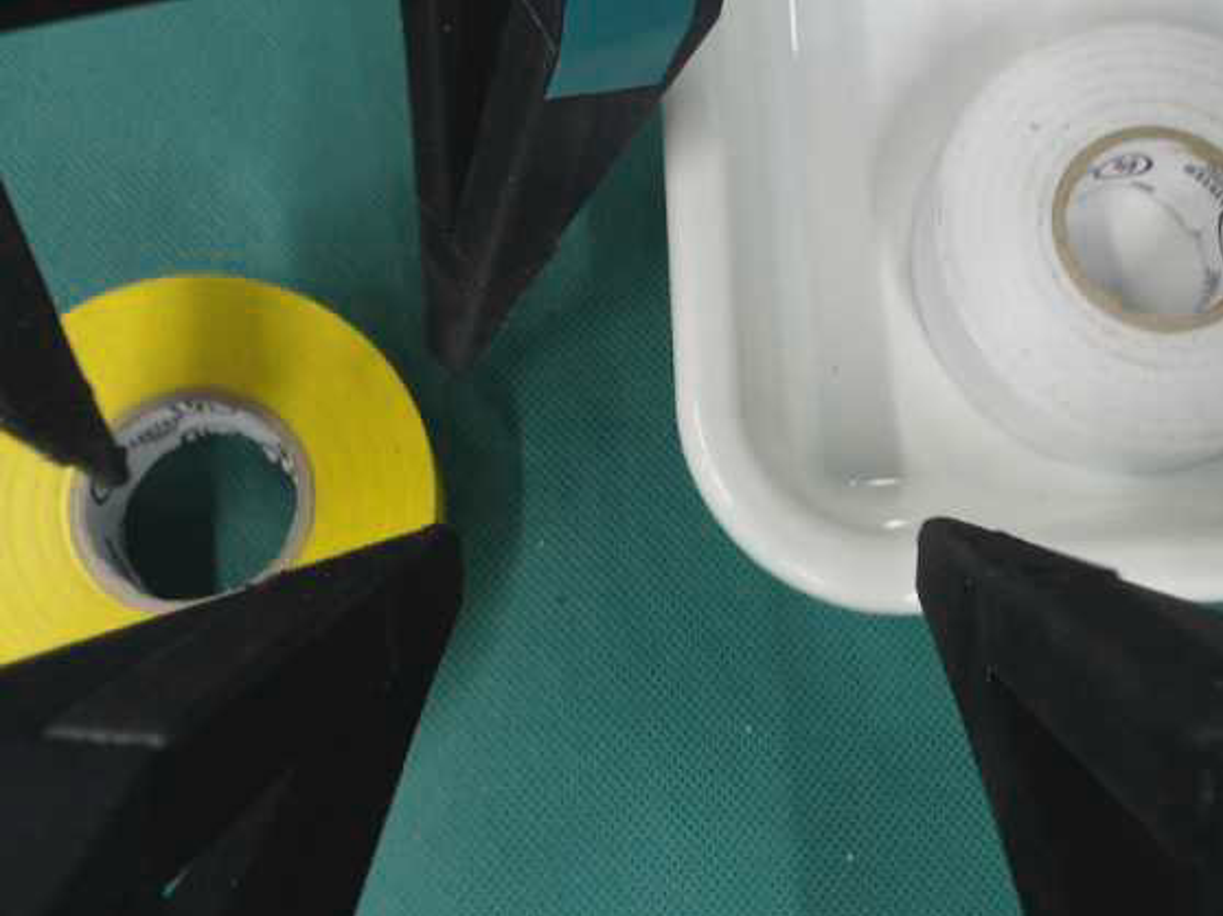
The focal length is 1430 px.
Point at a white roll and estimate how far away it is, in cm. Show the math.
Location: (1147, 259)
Opposite edges: (1071, 38), (1211, 456)
Size in pixels = sqrt((1211 - 1071)^2 + (456 - 38)^2) = 441 px
Physical size: about 7.6 cm
Depth = focal length * physical size / size in pixels = 1430 * 7.6 / 441 = 24.6 cm
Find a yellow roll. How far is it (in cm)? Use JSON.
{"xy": [226, 351], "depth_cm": 22.5}
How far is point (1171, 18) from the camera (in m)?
0.270
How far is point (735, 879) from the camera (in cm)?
23.2
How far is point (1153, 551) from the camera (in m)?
0.206
